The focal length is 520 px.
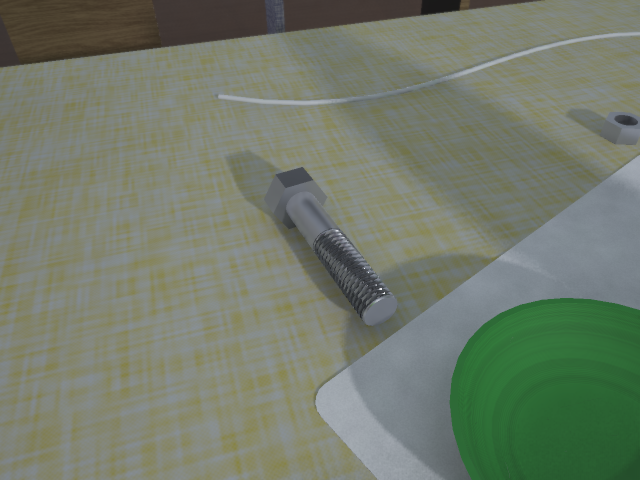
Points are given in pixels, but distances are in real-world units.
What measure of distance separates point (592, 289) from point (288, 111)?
0.272 meters

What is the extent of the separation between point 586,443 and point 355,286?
11.7 cm

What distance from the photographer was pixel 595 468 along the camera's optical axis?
7.86 inches

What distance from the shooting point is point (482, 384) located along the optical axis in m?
0.217

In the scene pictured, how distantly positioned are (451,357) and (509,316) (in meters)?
0.035

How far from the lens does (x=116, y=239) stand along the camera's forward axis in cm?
31.5

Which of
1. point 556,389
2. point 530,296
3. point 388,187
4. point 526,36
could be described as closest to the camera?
point 556,389

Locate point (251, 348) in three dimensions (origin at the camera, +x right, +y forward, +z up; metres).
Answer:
(-0.033, 0.252, -0.053)

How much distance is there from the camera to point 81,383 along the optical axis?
0.783 ft

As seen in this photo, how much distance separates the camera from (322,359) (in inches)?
9.69

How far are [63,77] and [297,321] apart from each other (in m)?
0.387

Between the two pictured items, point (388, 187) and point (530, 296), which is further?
point (388, 187)

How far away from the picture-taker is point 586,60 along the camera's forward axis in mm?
504

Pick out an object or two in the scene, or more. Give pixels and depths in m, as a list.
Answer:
- bolt (330, 244): 0.273 m

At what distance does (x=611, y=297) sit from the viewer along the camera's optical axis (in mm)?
271

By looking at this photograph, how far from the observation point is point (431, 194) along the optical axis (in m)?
0.344

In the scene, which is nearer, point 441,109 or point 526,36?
point 441,109

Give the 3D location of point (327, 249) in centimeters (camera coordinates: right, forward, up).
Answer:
(0.4, 27.2, -0.5)
